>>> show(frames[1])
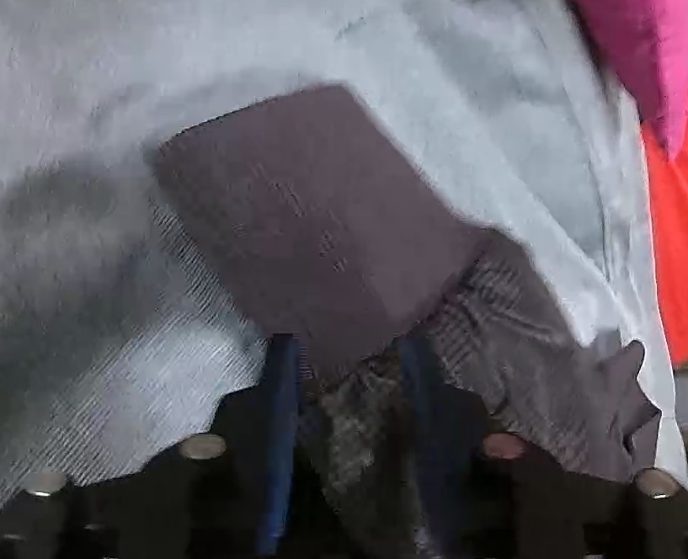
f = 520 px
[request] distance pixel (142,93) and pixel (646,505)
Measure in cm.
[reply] 16.4
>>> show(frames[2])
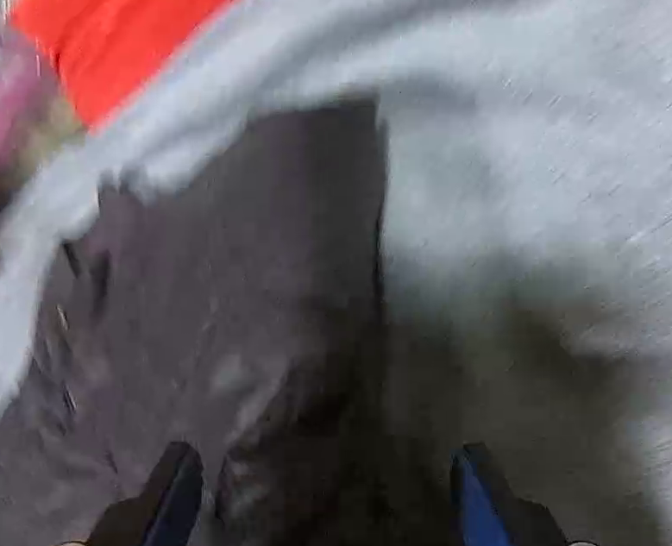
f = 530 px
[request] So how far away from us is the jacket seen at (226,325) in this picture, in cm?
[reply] 17.0
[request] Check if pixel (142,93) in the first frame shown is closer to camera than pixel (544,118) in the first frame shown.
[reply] yes
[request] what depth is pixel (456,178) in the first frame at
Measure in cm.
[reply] 26.9
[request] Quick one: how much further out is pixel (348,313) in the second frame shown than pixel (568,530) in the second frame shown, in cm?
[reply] 3.3
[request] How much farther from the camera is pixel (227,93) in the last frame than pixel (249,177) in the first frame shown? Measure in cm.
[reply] 18.0
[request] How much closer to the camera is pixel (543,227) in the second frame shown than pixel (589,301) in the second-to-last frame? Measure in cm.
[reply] 21.6
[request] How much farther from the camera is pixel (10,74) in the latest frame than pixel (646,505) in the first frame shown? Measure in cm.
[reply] 72.6
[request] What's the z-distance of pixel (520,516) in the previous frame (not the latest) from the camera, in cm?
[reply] 6.8
